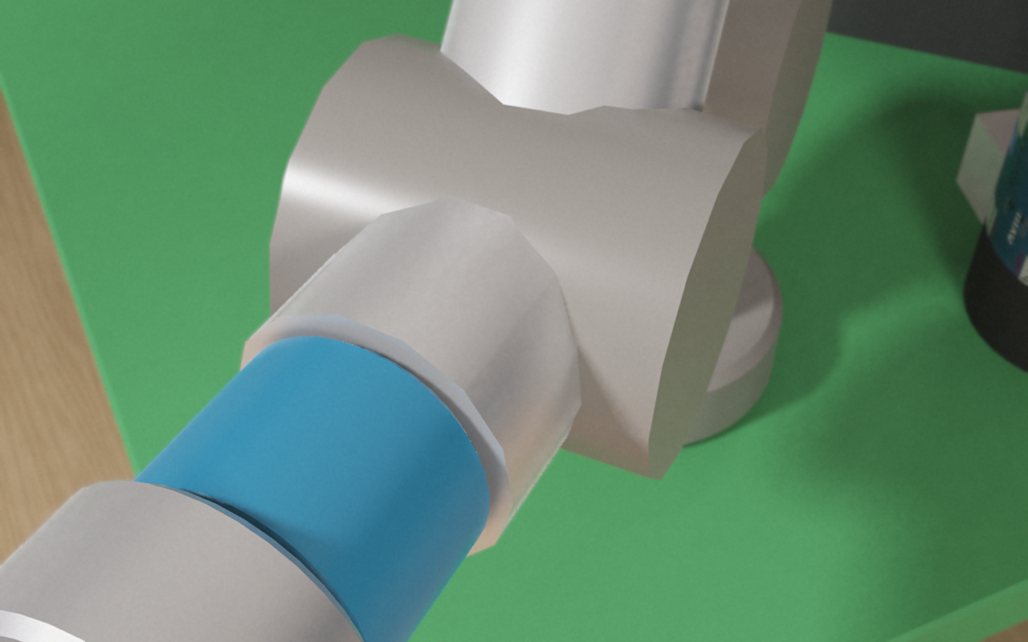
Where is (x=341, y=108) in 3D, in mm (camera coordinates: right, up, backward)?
(-37, 45, -300)

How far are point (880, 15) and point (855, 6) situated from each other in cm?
1.3

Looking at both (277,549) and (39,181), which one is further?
(39,181)

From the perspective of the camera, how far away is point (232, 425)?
24.3cm

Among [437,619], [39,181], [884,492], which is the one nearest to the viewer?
[437,619]

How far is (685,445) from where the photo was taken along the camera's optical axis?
0.525 m

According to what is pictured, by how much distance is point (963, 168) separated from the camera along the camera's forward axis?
2.037 feet

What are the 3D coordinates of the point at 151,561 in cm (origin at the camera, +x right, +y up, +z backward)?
(-5.4, -3.6, -21.1)

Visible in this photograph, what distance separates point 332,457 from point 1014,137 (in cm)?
36.6

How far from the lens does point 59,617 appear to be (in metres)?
0.202

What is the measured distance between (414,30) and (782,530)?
1.114 ft

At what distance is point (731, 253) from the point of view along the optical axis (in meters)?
0.319

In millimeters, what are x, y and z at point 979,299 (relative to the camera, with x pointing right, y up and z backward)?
(185, 8, -558)

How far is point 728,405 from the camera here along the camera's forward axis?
51.5 centimetres

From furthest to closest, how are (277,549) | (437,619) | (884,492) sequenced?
1. (884,492)
2. (437,619)
3. (277,549)

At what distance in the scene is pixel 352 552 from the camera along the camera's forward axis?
23.2 cm

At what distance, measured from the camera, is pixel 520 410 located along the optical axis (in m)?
0.266

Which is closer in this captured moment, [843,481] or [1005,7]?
[843,481]

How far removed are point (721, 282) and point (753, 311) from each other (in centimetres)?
21.0

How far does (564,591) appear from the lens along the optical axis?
48.0 cm

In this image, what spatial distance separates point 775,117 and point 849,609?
17.2cm

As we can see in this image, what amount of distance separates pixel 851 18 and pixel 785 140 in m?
0.271
